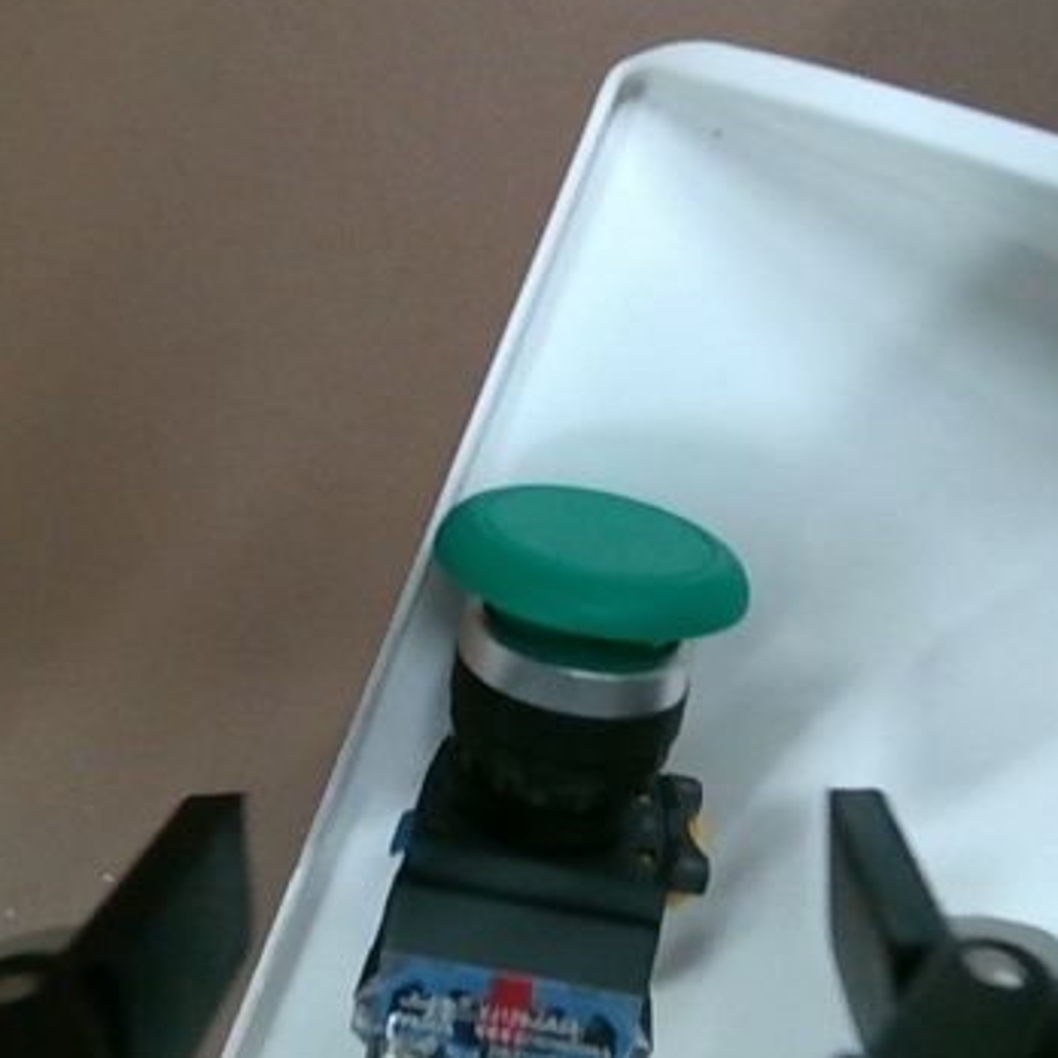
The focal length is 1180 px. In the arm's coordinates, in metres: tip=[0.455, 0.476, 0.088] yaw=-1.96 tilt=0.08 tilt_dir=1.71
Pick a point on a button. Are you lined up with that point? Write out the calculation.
Button: pixel (563, 798)
Where the gripper would land: (534, 828)
Offset right in the image ≈ 0.007 m
Offset up in the image ≈ 0.019 m
Image right, in the arm's axes = (cos(yaw), sin(yaw)) = (cos(-1.96), sin(-1.96)) = (-0.379, -0.925)
Image up, in the arm's axes = (-sin(yaw), cos(yaw)) = (0.925, -0.379)
Move = offset right * image right + offset up * image up = 0.007 * (-0.379, -0.925) + 0.019 * (0.925, -0.379) = (0.015, -0.014) m
Goal = tip + move = (0.455, 0.476) + (0.015, -0.014) = (0.470, 0.462) m
Distance to move = sqrt(0.015^2 + (-0.014)^2) = 0.021 m
Lined up (within 0.02 m)? 0.021 >= 0.02, so no
